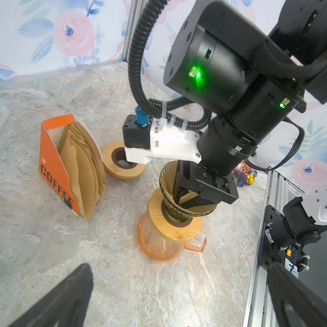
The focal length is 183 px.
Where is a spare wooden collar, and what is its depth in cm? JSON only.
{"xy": [117, 172], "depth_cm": 39.6}
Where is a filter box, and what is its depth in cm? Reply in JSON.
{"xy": [52, 158], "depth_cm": 29.7}
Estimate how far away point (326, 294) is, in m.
0.481
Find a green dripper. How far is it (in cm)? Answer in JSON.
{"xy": [176, 210], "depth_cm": 26.9}
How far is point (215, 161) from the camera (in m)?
0.213
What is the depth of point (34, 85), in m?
0.472
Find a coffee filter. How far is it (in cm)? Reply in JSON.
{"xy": [169, 175], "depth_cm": 27.0}
